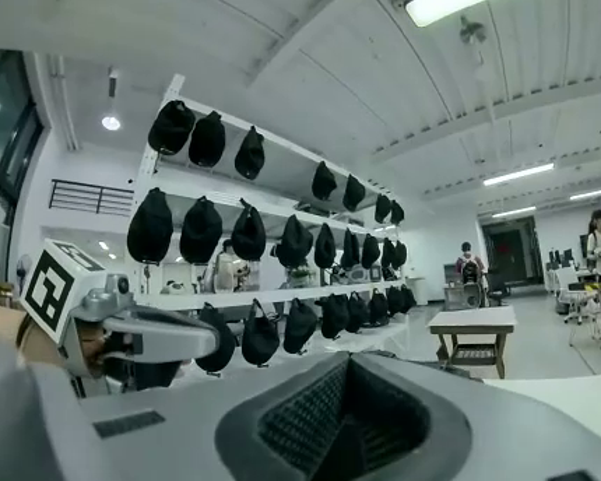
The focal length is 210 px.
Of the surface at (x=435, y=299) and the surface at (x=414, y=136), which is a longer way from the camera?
The surface at (x=435, y=299), I'd say.
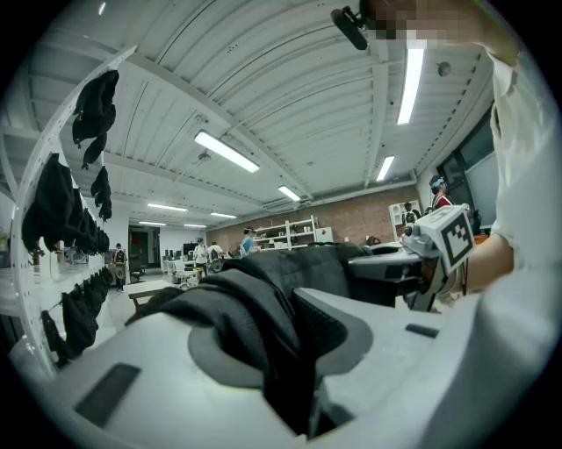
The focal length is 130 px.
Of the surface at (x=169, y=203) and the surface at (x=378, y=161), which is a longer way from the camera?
The surface at (x=169, y=203), I'd say.
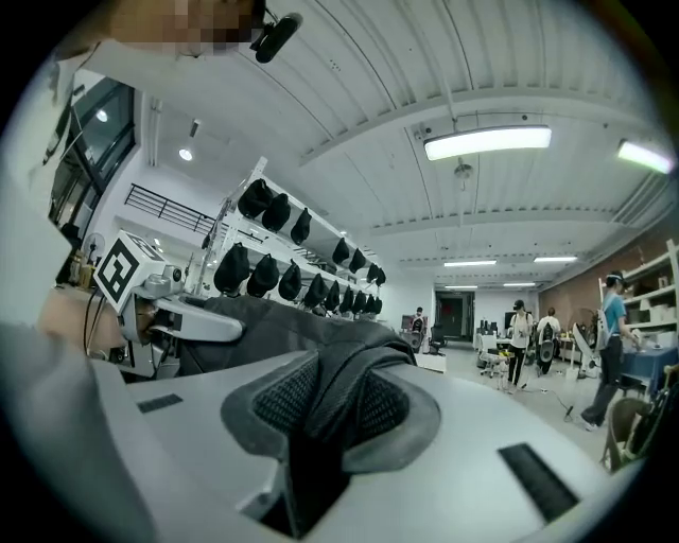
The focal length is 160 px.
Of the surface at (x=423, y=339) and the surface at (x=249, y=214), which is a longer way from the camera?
The surface at (x=423, y=339), I'd say.
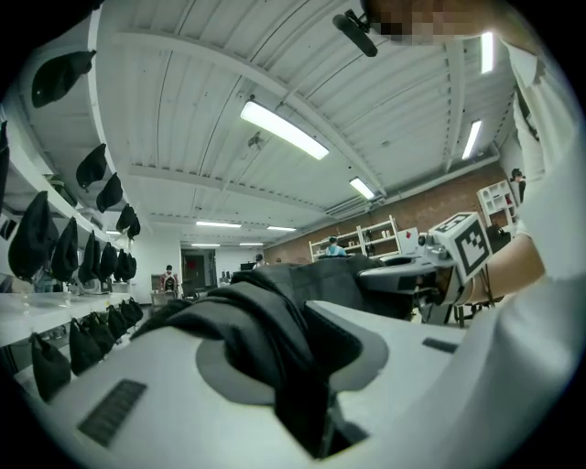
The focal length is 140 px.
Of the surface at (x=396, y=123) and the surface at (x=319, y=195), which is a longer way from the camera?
The surface at (x=319, y=195), I'd say.
